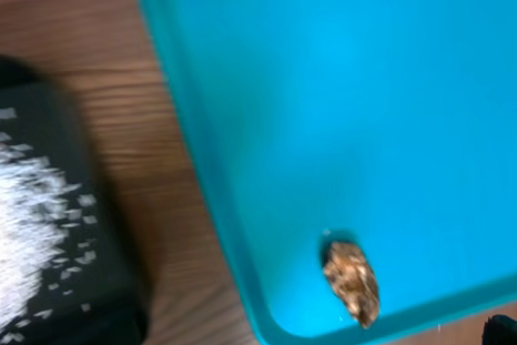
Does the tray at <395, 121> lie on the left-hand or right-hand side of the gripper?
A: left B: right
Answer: B
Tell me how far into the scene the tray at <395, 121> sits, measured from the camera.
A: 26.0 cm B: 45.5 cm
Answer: A
